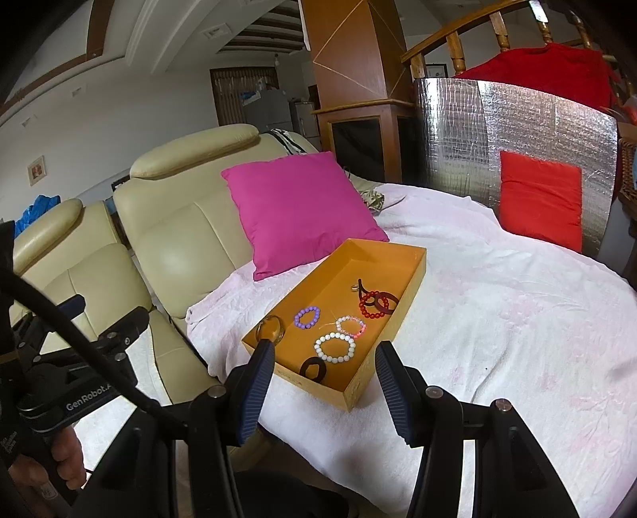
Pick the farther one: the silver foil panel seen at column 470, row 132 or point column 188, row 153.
The silver foil panel seen at column 470, row 132.
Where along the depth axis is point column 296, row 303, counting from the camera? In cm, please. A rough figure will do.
48 cm.
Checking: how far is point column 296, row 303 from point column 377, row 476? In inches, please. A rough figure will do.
14 in.
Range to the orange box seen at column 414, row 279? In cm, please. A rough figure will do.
44 cm.
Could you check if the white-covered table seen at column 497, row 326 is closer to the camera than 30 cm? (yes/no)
No.
